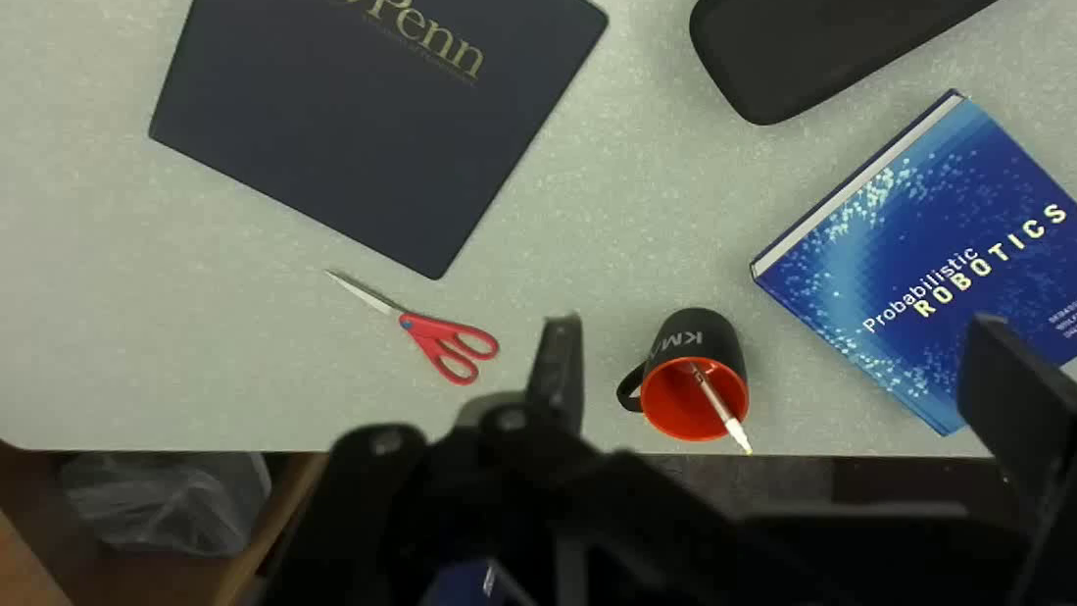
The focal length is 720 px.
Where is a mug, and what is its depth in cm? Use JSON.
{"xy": [694, 339], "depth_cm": 59.0}
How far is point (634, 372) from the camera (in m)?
0.644
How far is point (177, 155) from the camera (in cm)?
62.7
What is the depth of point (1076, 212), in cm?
52.5
